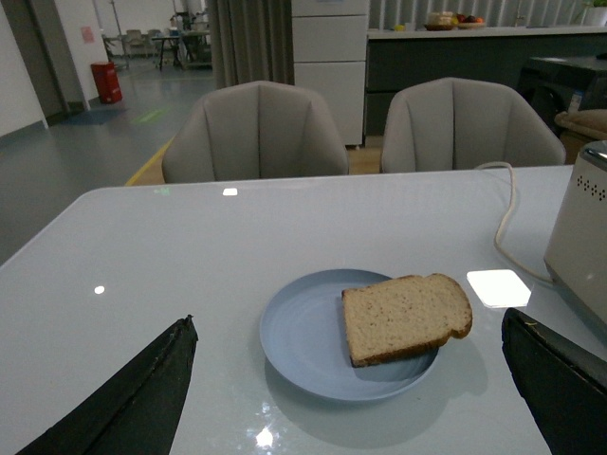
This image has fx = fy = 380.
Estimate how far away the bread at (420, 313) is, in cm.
40.4
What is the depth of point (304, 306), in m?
0.476
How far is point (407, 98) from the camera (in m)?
1.005
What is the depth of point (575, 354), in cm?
7.9
